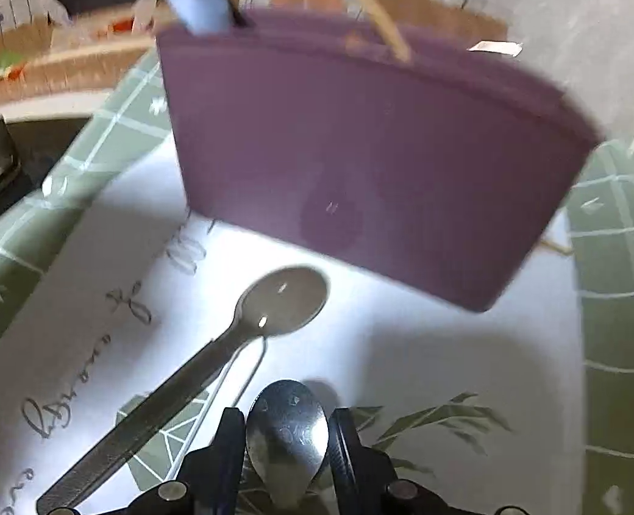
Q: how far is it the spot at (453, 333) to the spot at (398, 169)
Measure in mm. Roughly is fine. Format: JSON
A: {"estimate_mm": 81}
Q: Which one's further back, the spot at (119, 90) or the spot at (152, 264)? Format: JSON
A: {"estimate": "spot at (119, 90)"}
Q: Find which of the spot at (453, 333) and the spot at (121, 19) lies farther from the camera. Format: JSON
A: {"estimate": "spot at (121, 19)"}
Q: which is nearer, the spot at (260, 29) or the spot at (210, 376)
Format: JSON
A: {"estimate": "spot at (210, 376)"}
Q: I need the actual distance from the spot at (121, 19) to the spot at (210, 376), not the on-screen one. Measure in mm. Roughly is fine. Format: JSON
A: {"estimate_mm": 387}
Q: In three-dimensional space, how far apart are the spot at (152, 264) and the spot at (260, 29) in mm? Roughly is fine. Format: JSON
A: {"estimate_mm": 146}
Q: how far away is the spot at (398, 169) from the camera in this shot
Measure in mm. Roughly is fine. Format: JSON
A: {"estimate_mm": 140}
